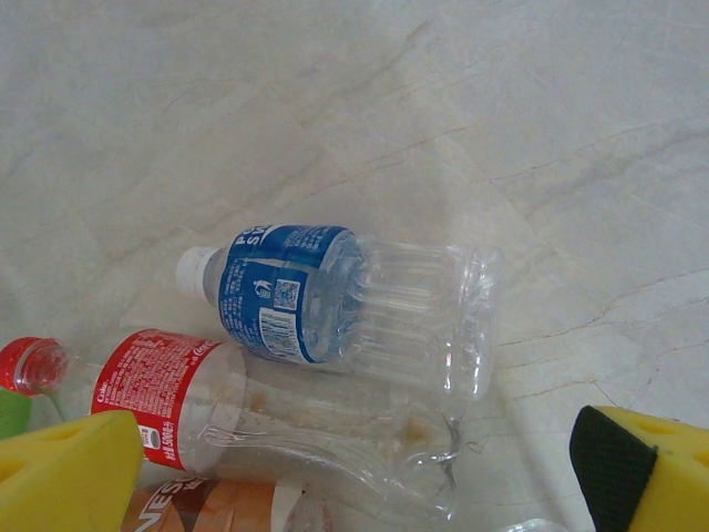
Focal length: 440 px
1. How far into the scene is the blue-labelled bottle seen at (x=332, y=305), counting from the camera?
about 18 cm
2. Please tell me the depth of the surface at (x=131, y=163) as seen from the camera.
about 28 cm
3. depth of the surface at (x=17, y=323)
about 29 cm
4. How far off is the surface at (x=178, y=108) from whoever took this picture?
about 28 cm
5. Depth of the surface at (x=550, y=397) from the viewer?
about 21 cm
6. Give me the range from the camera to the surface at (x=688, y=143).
about 21 cm
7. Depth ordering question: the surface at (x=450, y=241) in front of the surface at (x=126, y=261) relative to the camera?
yep
